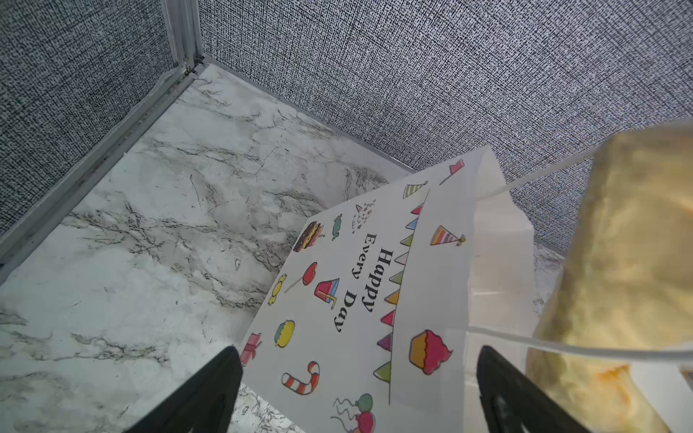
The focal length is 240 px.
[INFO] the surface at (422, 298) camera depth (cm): 13.4
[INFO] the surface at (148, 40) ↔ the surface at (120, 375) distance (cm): 48.9
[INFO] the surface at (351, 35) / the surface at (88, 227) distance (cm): 48.5
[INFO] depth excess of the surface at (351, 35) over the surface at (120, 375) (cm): 16.7
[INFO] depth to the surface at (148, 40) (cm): 41.9
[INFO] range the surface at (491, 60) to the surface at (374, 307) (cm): 48.0
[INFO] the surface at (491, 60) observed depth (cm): 43.0
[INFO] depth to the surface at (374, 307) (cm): 15.6
